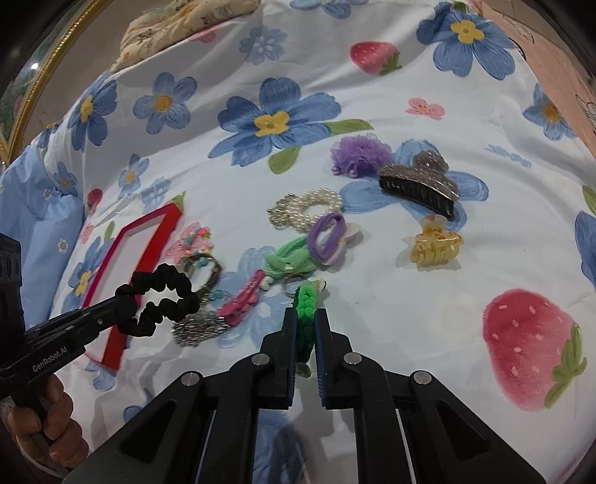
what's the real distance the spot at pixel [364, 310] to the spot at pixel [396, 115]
Approximately 36.3 centimeters

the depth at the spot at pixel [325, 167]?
Approximately 30.1 centimeters

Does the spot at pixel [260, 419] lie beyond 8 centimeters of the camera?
Yes

